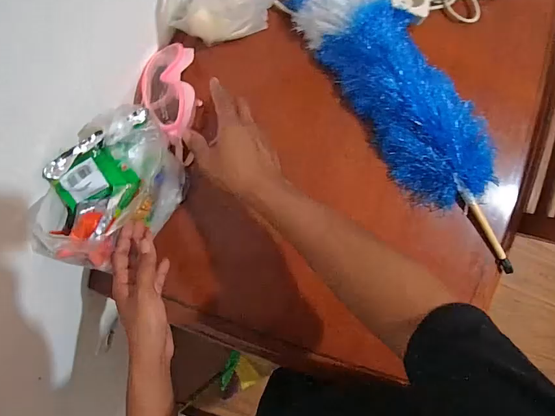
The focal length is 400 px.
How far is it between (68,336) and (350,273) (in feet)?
1.477

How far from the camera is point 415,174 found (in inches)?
20.30

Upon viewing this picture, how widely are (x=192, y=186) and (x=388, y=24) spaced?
1.155 ft

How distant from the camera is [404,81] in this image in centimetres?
47.8

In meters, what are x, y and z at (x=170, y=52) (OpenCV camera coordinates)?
(-0.158, -0.227, 0.535)

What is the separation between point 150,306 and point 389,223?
1.102 ft

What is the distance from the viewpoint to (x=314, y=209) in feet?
1.251

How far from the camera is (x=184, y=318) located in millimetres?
575

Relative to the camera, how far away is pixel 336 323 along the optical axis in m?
0.549

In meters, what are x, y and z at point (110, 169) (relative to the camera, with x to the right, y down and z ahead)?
(-0.189, -0.047, 0.422)

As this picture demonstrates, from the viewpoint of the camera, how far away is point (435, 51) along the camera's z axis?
543mm

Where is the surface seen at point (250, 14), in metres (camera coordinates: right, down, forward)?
(-0.035, -0.228, 0.429)

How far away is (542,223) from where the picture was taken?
1.658ft

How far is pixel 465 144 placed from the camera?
485mm

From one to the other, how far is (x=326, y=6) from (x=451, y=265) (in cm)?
40.5

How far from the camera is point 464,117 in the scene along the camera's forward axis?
1.613ft

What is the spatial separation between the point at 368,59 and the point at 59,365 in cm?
62.8
